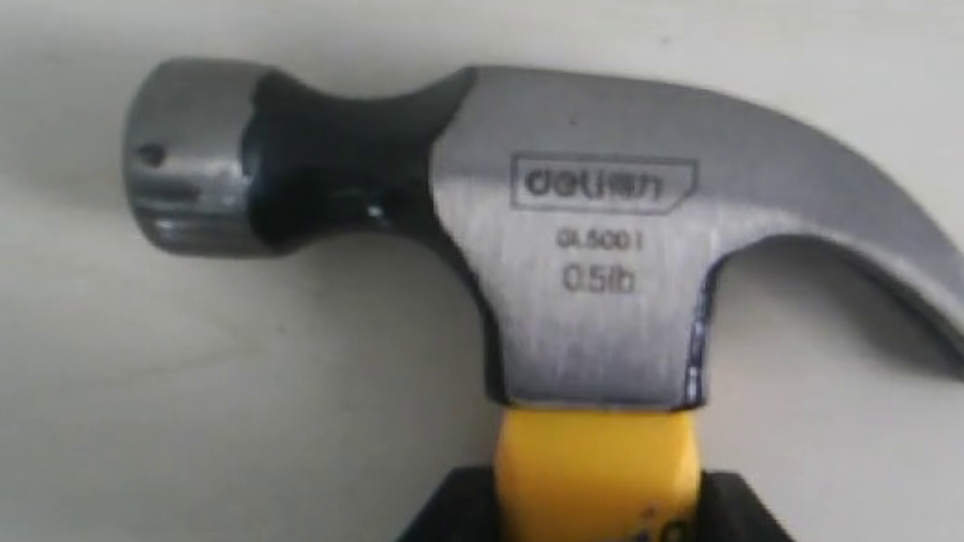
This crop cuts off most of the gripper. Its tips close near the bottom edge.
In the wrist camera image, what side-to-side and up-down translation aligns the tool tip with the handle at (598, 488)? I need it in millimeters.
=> Left 1 millimeter, up 21 millimeters
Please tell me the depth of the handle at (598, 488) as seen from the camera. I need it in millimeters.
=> 93 millimeters
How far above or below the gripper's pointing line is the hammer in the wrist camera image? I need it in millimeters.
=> Up 50 millimeters
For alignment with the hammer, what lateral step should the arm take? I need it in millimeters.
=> Left 2 millimeters
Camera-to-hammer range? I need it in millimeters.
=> 86 millimeters
